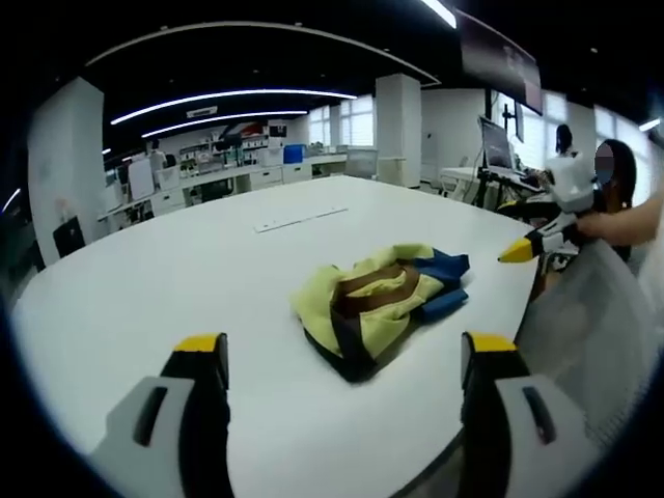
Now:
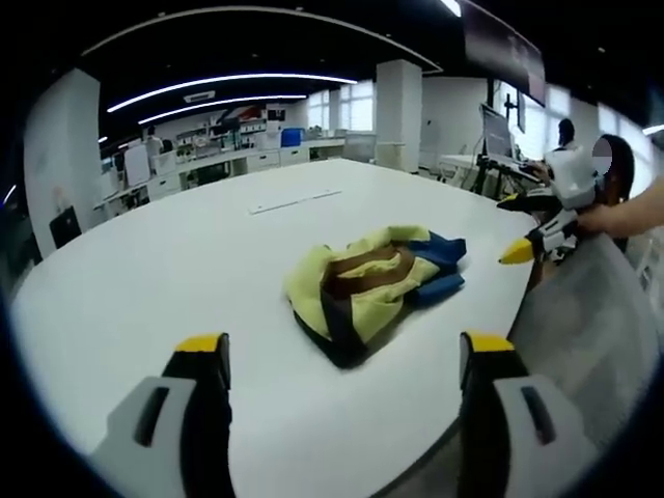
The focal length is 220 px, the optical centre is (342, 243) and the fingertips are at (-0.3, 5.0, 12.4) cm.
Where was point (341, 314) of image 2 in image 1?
[351, 331]
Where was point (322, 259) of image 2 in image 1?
[330, 279]
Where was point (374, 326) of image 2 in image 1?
[382, 342]
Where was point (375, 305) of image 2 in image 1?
[383, 322]
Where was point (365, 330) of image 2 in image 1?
[374, 346]
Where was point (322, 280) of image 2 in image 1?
[331, 300]
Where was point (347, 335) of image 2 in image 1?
[357, 352]
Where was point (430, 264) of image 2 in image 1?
[434, 280]
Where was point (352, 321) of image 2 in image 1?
[361, 338]
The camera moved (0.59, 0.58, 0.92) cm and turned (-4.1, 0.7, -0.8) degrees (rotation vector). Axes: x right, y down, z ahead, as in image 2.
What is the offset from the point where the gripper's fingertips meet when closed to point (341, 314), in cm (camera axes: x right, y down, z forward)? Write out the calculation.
Same point in image 1: (351, 331)
Lens distortion: small
Corrected for the turn = (351, 331) rotated by (4.1, -0.7, 0.8) degrees = (347, 313)
Shift in x = 347 - 341 = 6 px, too small to triangulate
Depth by eye: about 21.0 cm
Right of the camera: about -0.1 cm
Down from the camera: about 7.0 cm
From the fingertips = (right, down, depth) - fingertips = (-0.1, 7.0, 21.0) - (-0.3, 5.0, 12.4) = (0.2, 2.0, 8.6) cm
Between the fingers? no
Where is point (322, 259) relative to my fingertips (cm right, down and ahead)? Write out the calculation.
Same point in image 1: (330, 279)
Lens distortion: small
Corrected for the turn = (330, 279) rotated by (4.1, -0.7, 0.8) degrees = (327, 263)
Shift in x = 327 - 322 = 5 px, too small to triangulate
Depth by eye: about 26.8 cm
Right of the camera = (x - centre x) * depth / focal length = (322 - 342) * 26.8 / 220 = -2.4 cm
Down from the camera = (y - centre y) * depth / focal length = (259 - 243) * 26.8 / 220 = 1.9 cm
From the fingertips = (right, down, depth) - fingertips = (-2.4, 1.9, 26.8) - (-0.3, 5.0, 12.4) = (-2.1, -3.1, 14.4) cm
Between the fingers? no
